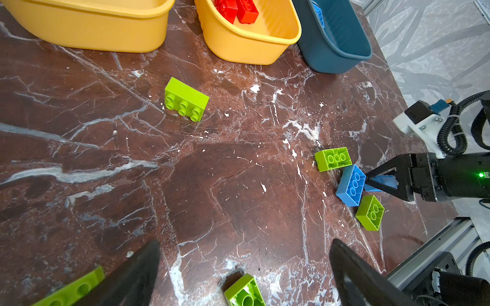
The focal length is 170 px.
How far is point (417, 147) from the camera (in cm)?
48.9
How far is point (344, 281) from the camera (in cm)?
8.2
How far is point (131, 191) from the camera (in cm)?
18.1
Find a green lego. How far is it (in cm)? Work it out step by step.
Pixel: (184, 100)
Edges: (178, 113), (191, 87)
Size in the image = sqrt((191 - 178)^2 + (113 - 87)^2) = 29 px
Physical size ≈ 3.4 cm
Distance from the camera = focal length * physical size / size in the image = 170 * 3.4 / 29 = 19.9 cm
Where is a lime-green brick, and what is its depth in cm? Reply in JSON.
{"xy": [74, 291], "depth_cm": 13.1}
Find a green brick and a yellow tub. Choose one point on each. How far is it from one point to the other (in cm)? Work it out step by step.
Green brick: pixel (332, 158), depth ≈ 29.4 cm
Yellow tub: pixel (254, 43), depth ≈ 25.2 cm
Offset across the image ≈ 20.9 cm
Depth offset = 29.4 - 25.2 = 4.2 cm
Total distance = sqrt(offset across the image^2 + depth offset^2) = sqrt(20.9^2 + 4.2^2) = 21.3 cm
